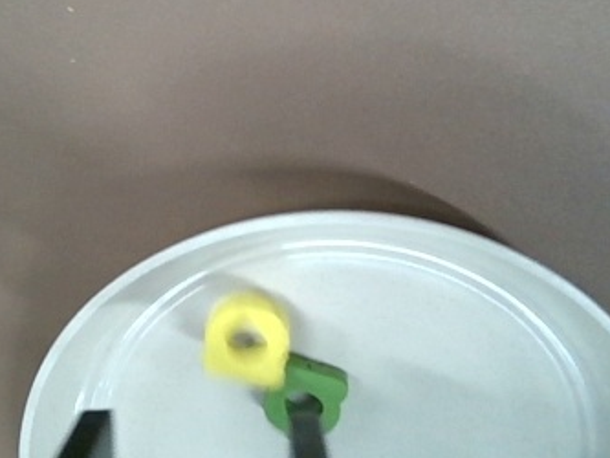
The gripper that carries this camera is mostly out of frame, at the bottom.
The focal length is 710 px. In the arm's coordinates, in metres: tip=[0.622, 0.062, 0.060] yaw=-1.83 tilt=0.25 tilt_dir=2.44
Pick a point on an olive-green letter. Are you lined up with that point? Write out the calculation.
Olive-green letter: pixel (312, 391)
Going straight down, the gripper lands at: (228, 347)
Offset right in the image ≈ 0.024 m
Offset up in the image ≈ -0.017 m
Image right, in the arm's axes = (cos(yaw), sin(yaw)) = (cos(-1.83), sin(-1.83)) = (-0.256, -0.967)
Image up, in the arm's axes = (-sin(yaw), cos(yaw)) = (0.967, -0.256)
Move = offset right * image right + offset up * image up = 0.024 * (-0.256, -0.967) + (-0.017) * (0.967, -0.256) = (-0.023, -0.019) m
Target = tip + move = (0.622, 0.062) + (-0.023, -0.019) = (0.599, 0.043) m
Length of the move = sqrt((-0.023)^2 + (-0.019)^2) = 0.030 m
Lined up (within 0.02 m)? 0.030 >= 0.02, so no
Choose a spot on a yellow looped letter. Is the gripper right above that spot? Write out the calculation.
Yellow looped letter: pixel (248, 341)
Going straight down, the gripper lands at: (228, 347)
Offset right in the image ≈ 0.005 m
Offset up in the image ≈ -0.001 m
Image right, in the arm's axes = (cos(yaw), sin(yaw)) = (cos(-1.83), sin(-1.83)) = (-0.256, -0.967)
Image up, in the arm's axes = (-sin(yaw), cos(yaw)) = (0.967, -0.256)
Move = offset right * image right + offset up * image up = 0.005 * (-0.256, -0.967) + (-0.001) * (0.967, -0.256) = (-0.002, -0.005) m
Target = tip + move = (0.622, 0.062) + (-0.002, -0.005) = (0.620, 0.057) m
Length of the move = sqrt((-0.002)^2 + (-0.005)^2) = 0.005 m
Lined up (within 0.02 m)? 0.005 < 0.02, so yes
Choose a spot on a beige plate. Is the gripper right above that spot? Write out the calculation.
Beige plate: pixel (522, 394)
Going straight down, the gripper lands at: (228, 347)
Offset right in the image ≈ 0.087 m
Offset up in the image ≈ -0.017 m
Image right, in the arm's axes = (cos(yaw), sin(yaw)) = (cos(-1.83), sin(-1.83)) = (-0.256, -0.967)
Image up, in the arm's axes = (-sin(yaw), cos(yaw)) = (0.967, -0.256)
Move = offset right * image right + offset up * image up = 0.087 * (-0.256, -0.967) + (-0.017) * (0.967, -0.256) = (-0.039, -0.080) m
Target = tip + move = (0.622, 0.062) + (-0.039, -0.080) = (0.583, -0.018) m
Length of the move = sqrt((-0.039)^2 + (-0.080)^2) = 0.089 m
Lined up (within 0.02 m)? 0.089 >= 0.02, so no
